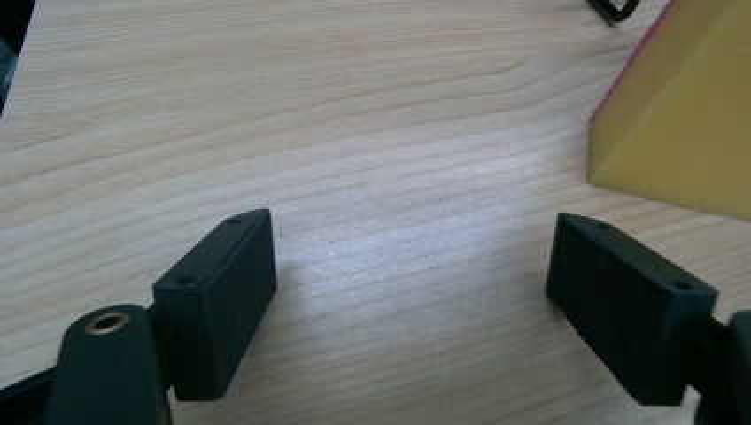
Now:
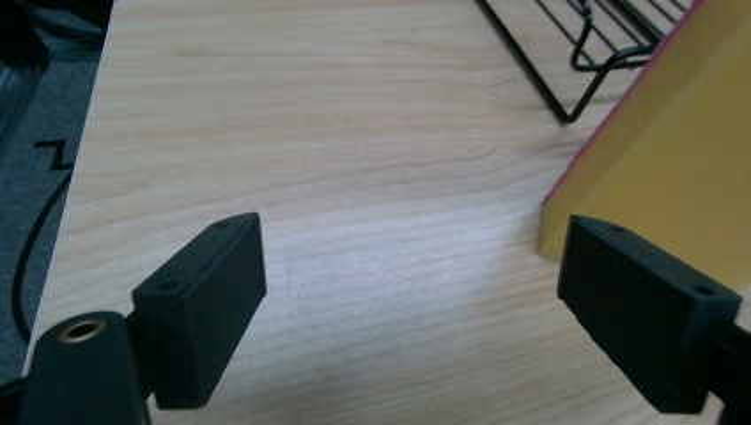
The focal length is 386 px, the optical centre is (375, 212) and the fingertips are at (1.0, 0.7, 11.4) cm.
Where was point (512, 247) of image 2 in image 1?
[554, 175]
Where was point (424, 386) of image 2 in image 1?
[442, 358]
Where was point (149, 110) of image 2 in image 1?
[96, 41]
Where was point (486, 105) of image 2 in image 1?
[510, 9]
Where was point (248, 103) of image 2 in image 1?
[215, 26]
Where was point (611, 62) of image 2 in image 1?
out of view
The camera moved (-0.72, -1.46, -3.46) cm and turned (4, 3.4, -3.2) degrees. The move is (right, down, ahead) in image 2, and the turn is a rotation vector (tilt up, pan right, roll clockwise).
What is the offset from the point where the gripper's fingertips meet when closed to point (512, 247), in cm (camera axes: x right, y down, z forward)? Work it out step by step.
Same point in image 1: (554, 175)
Lens distortion: small
With the camera's turn undone = (554, 175) rotated by (-4, -3.4, 3.2) degrees = (527, 212)
Disparity in y = 212 - 247 = -35 px
Pixels from centre = 212 - 212 = 0 px
Depth = (focal length × move down - pixels from centre × move ahead) / disparity = (386 × (-1.46) - 0 × (-3.46)) / (-35) = (-563.56 - 0) / (-35) = -563.56 / (-35) = 16.1 cm
Right of the camera = (x - centre x) × depth / focal length = (512 - 375) × 16.1 / 386 = 5.7 cm
Down from the camera = (y - centre y) × depth / focal length = (247 - 212) × 16.1 / 386 = 1.5 cm
From the fingertips = (right, down, depth) - fingertips = (5.7, 1.5, 16.1) - (1.0, 0.7, 11.4) = (4.7, 0.8, 4.7) cm
Between the fingers? no
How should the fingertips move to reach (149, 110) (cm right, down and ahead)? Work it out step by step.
Same point in image 1: (96, 41)
Lens distortion: small
With the camera's turn undone = (96, 41) rotated by (-4, -3.4, 3.2) degrees = (78, 50)
Disparity in x = 78 - 149 = -71 px
Pixels from centre = 78 - 375 = -297 px
Depth = (focal length × move right - pixels from centre × move ahead) / disparity = (386 × (-0.72) - (-297) × (-3.46)) / (-71) = (-277.92 - 1027.62) / (-71) = -1305.54 / (-71) = 18.4 cm
Right of the camera ≈ -10.9 cm
Down from the camera ≈ -5.0 cm
From the fingertips = (right, down, depth) - fingertips = (-10.9, -5.0, 18.4) - (1.0, 0.7, 11.4) = (-11.9, -5.7, 7.0) cm
Between the fingers? no
